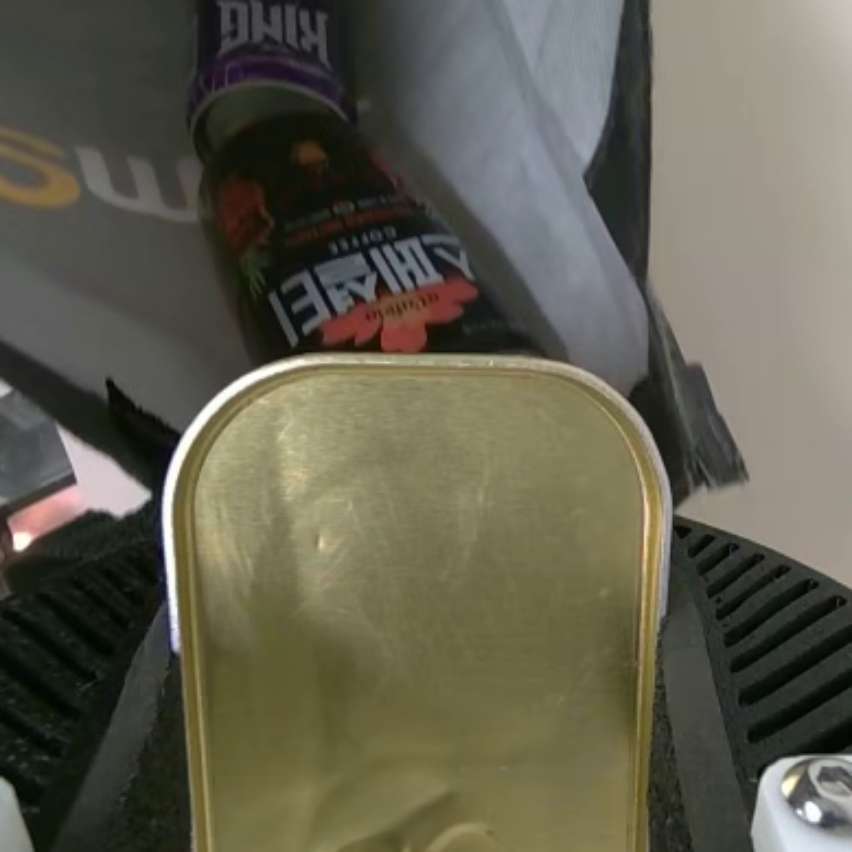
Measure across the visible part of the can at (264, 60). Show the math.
Actual span ~ 4.9 cm
Endpoints: (196, 60), (344, 60)
Apparent span = 344 - 196 = 148 px
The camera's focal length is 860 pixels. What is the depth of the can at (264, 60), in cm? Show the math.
Depth = focal length * actual span / apparent span = 860 * 4.9 / 148 = 28.5 cm
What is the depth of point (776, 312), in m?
0.291
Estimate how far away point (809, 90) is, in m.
0.323
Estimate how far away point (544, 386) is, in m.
0.095
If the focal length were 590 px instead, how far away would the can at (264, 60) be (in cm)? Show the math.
Depth = focal length * actual span / apparent span = 590 * 4.9 / 148 = 19.5 cm
